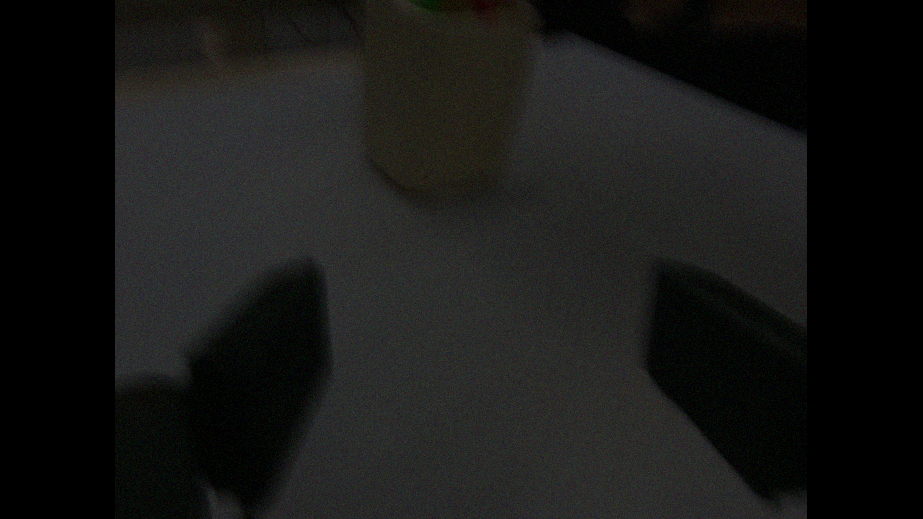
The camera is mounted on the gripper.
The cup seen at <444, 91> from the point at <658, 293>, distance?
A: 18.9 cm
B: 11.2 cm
A
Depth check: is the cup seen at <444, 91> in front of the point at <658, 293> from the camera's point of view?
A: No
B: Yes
A
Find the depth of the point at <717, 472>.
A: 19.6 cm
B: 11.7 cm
A
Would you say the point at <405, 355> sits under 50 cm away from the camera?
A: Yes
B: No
A
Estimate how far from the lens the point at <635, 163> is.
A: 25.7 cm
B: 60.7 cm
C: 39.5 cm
C
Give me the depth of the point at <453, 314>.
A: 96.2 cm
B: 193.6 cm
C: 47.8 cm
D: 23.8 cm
D
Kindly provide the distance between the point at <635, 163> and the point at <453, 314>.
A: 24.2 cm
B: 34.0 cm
A
